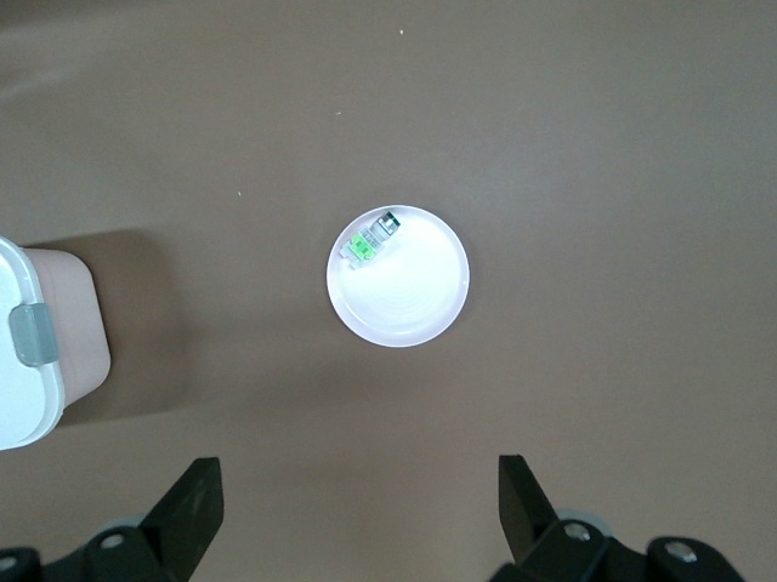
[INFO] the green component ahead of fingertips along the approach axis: 17 inches
